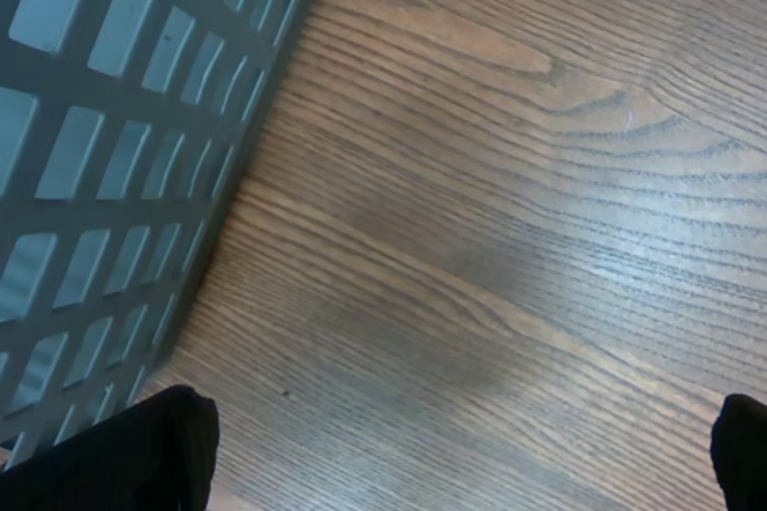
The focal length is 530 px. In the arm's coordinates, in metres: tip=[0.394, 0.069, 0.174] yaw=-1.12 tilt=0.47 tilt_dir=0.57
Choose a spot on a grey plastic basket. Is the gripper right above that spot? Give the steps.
Grey plastic basket: at (117, 38)
Where the gripper would land: (476, 299)
Offset right in the image ≈ -0.093 m
Offset up in the image ≈ 0.084 m
Image right, in the arm's axes = (cos(yaw), sin(yaw)) = (cos(-1.12), sin(-1.12)) = (0.436, -0.900)
Image up, in the arm's axes = (-sin(yaw), cos(yaw)) = (0.900, 0.436)
Move = offset right × image right + offset up × image up = -0.093 × (0.436, -0.900) + 0.084 × (0.900, 0.436) = (0.035, 0.120) m
Target = tip + move = (0.394, 0.069) + (0.035, 0.120) = (0.429, 0.189) m
Distance to move = √(0.035² + 0.120²) = 0.125 m
Lined up (within 0.02 m)? 0.125 ≥ 0.02, so no
